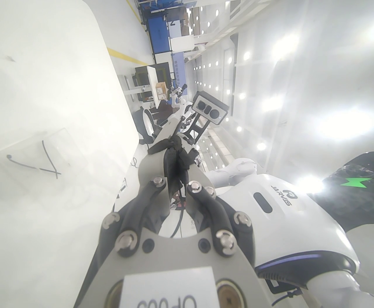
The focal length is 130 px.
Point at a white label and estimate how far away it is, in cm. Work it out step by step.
Pixel: (167, 287)
Edge pixels: (122, 287), (215, 287)
Size in the image = 215 − 122 = 93 px
Physical size ≈ 3.4 cm
Depth = focal length × physical size / size in the image = 130 × 3.4 / 93 = 4.8 cm
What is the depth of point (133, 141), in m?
0.731
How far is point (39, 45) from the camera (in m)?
0.285
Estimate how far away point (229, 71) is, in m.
5.495
